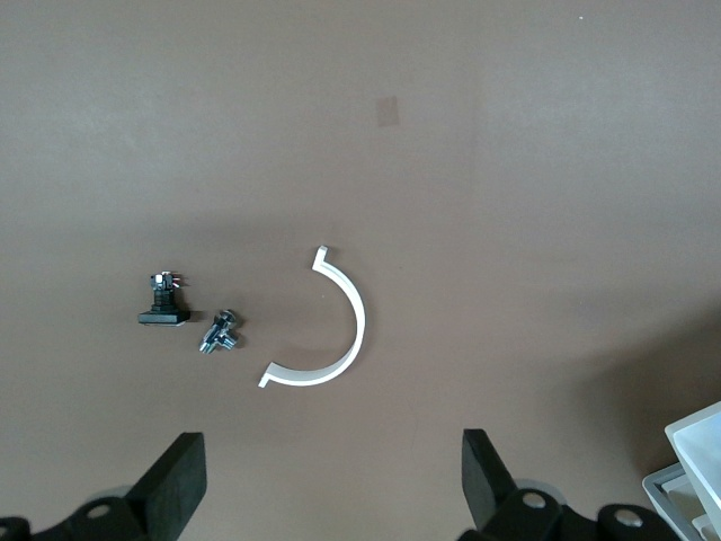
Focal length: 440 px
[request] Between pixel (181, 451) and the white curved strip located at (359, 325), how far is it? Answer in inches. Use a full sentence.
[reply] The direct distance between the white curved strip located at (359, 325) and pixel (181, 451) works out to 15.7 inches.
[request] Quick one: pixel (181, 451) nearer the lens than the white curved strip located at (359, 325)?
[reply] Yes.
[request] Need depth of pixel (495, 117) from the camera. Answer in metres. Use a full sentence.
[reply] The distance between the lens and pixel (495, 117) is 0.470 metres.
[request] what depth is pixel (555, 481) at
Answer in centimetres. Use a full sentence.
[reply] The distance from the camera to pixel (555, 481) is 58.1 centimetres.
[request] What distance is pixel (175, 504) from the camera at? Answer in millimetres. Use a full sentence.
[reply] Pixel (175, 504) is at a depth of 127 millimetres.
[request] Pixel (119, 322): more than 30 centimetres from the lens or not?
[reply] Yes.
